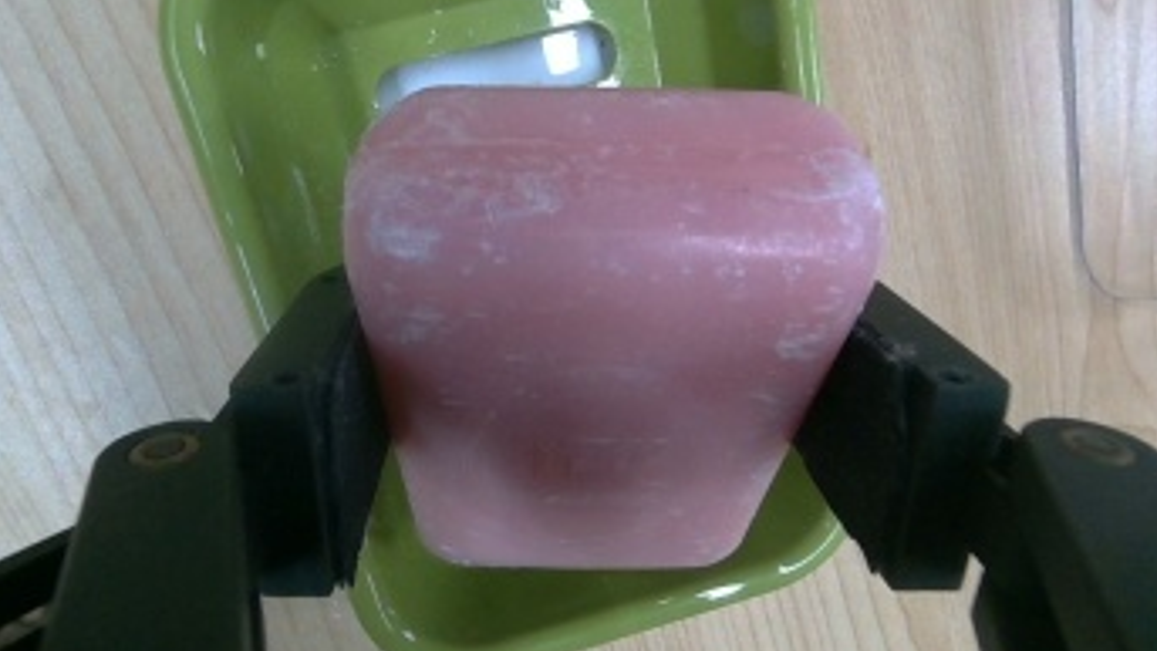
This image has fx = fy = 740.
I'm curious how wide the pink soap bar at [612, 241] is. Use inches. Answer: Approximately 2in.
